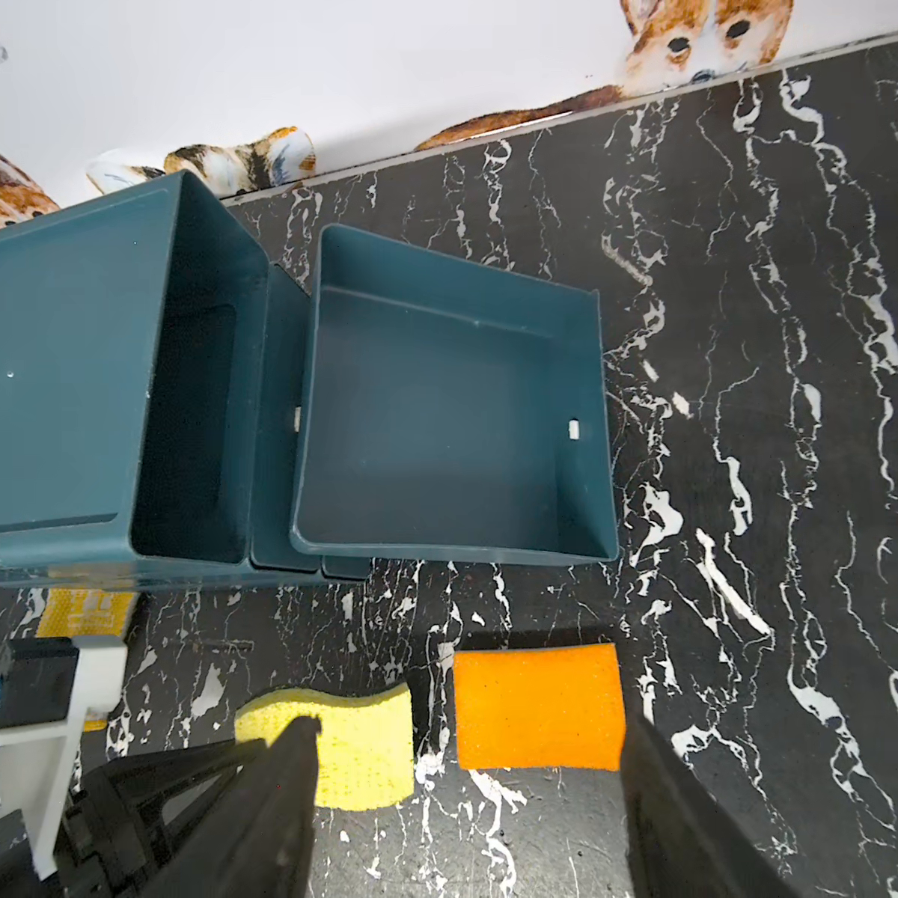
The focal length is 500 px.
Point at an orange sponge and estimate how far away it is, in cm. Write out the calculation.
Pixel: (539, 700)
Opposite edges: (456, 715), (623, 706)
Apparent size = √((623 - 456)² + (715 - 706)²) = 167 px
True size ≈ 11.4 cm
Depth = focal length · true size / apparent size = 500 · 11.4 / 167 = 34.1 cm
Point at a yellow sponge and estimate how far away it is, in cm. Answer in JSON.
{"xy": [364, 743], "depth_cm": 33.3}
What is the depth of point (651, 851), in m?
0.078
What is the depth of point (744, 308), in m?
0.390
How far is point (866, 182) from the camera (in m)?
0.388
